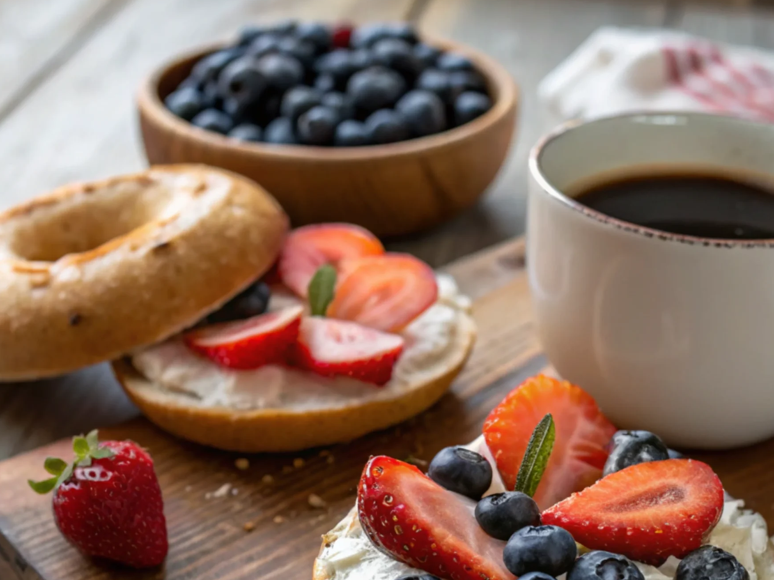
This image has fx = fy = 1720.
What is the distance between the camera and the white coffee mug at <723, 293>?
About 43.0 centimeters
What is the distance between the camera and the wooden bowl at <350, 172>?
About 54.2 centimeters
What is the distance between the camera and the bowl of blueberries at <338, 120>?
About 56.9 centimeters
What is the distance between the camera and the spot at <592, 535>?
About 38.5 centimeters
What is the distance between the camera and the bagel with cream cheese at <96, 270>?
About 46.6 centimeters
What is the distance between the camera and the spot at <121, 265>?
About 46.5 centimeters
